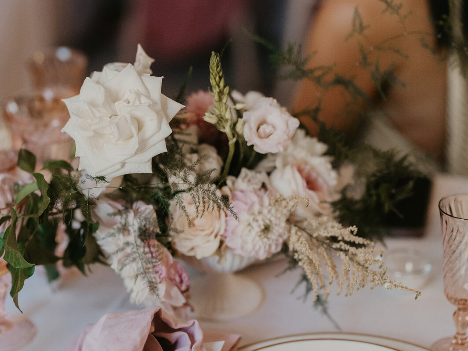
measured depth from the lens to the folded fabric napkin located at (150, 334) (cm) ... 61.0
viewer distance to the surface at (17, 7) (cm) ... 119.6
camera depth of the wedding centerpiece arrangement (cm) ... 63.6
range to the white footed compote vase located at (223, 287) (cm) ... 73.9
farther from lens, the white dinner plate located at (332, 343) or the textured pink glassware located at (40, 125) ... textured pink glassware
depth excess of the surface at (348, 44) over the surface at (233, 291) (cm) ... 28.2
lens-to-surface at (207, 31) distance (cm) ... 111.5
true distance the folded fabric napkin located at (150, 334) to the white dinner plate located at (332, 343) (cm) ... 15.9
